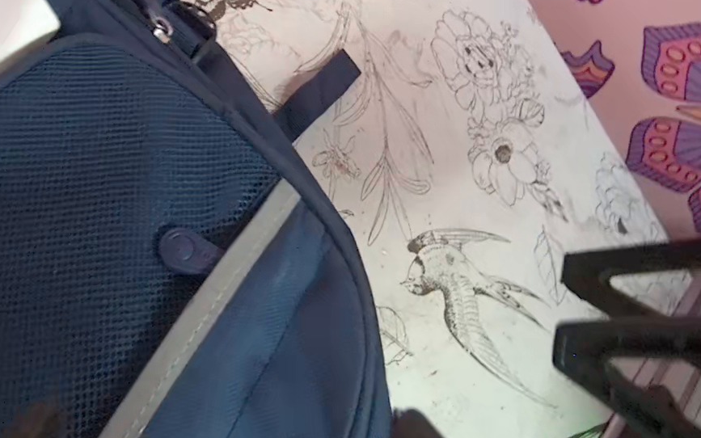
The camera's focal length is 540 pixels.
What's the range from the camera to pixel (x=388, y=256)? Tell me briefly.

Its depth is about 39.8cm.

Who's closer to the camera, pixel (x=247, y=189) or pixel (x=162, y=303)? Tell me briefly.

The closer one is pixel (x=162, y=303).

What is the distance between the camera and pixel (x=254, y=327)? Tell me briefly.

Roughly 20.5cm.

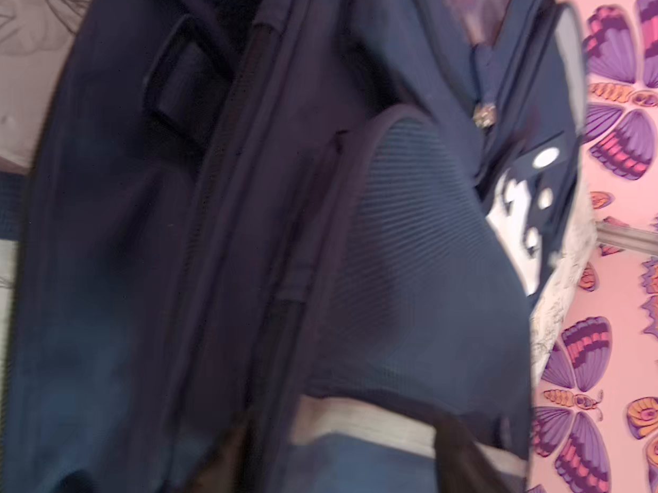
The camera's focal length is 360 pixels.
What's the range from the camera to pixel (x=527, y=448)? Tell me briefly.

Its depth is about 29.4cm.

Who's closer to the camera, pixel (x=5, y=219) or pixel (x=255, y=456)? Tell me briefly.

The closer one is pixel (x=255, y=456).

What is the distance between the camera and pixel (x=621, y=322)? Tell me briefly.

Roughly 69.9cm.

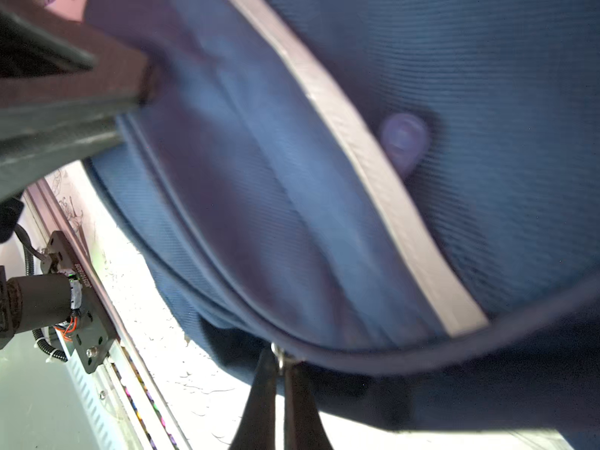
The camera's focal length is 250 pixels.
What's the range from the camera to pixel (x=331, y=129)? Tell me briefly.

Its depth is about 6.6cm.

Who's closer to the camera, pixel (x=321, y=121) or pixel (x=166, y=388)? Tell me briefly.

The closer one is pixel (x=321, y=121).

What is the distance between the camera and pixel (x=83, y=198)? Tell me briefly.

Roughly 34.2cm.

